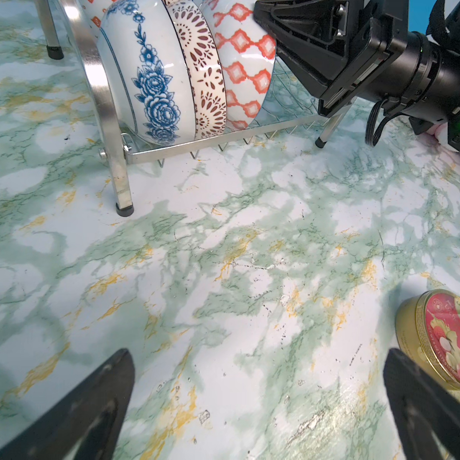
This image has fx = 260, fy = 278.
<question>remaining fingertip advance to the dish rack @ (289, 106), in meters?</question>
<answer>0.431 meters</answer>
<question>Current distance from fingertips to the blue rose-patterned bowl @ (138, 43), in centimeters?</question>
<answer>19.8 centimeters</answer>
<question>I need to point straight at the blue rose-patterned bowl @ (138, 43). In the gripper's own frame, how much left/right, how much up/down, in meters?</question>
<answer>0.080 meters left / 0.107 meters up</answer>
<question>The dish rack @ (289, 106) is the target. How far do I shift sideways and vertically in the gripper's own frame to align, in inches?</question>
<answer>2.5 inches right / 1.7 inches up</answer>
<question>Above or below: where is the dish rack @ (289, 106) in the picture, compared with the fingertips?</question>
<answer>above</answer>
